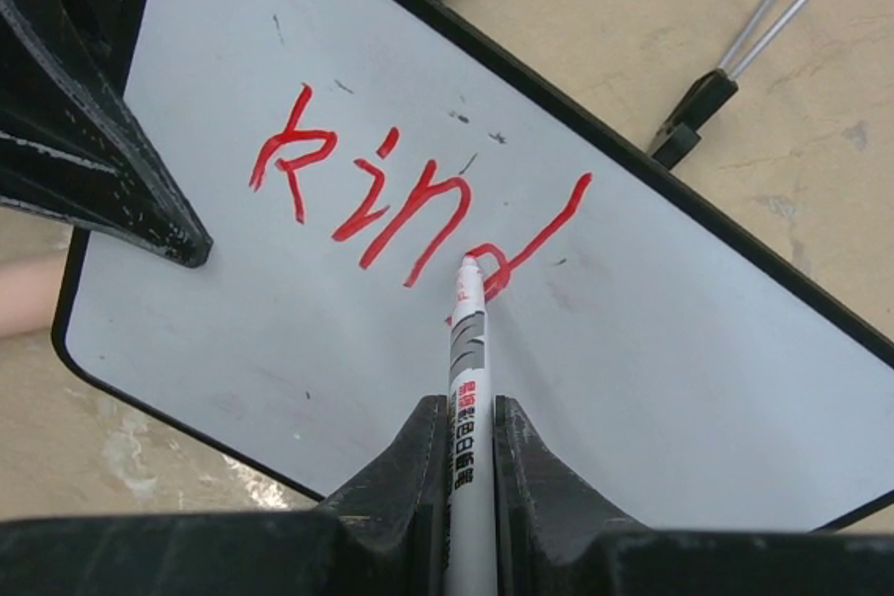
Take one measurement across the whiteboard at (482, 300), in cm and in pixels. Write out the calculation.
Physical size ≈ 25.1 cm
Opposite edges: (143, 126), (872, 501)
Size in pixels = √((872 − 143)² + (501 − 126)²) = 820 px
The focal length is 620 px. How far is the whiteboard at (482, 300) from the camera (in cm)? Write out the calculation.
Depth = focal length × physical size ÷ size in pixels = 620 × 25.1 ÷ 820 = 19.0 cm
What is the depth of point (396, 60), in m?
0.146
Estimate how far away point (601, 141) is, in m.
0.147
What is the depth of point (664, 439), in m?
0.203
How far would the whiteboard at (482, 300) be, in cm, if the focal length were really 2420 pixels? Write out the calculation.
Depth = focal length × physical size ÷ size in pixels = 2420 × 25.1 ÷ 820 = 74.1 cm
